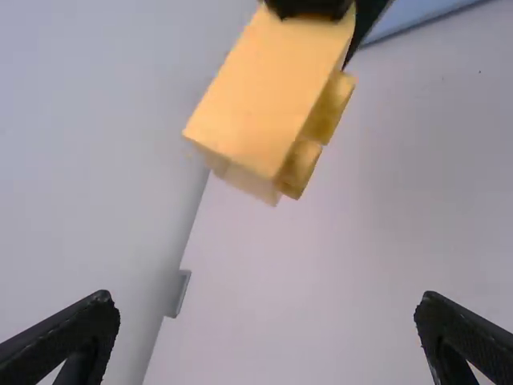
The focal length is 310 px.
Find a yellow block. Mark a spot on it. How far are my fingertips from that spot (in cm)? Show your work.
Where the fingertips would meet: at (264, 309), depth ~ 9.5 cm
Yellow block: at (273, 104), depth ~ 5.6 cm
Ahead = object depth - fingertip depth = 5.6 - 9.5 = -3.9 cm
Right of the fingertips ~ 0.1 cm
Down from the fingertips ~ -5.1 cm
Straight-line distance = sqrt(ahead**2 + right**2 + down**2) = sqrt((-3.9)**2 + 0.1**2 + (-5.1)**2) = 6.4 cm
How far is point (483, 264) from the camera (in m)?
0.239
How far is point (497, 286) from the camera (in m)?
0.228
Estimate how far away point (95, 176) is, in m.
0.406
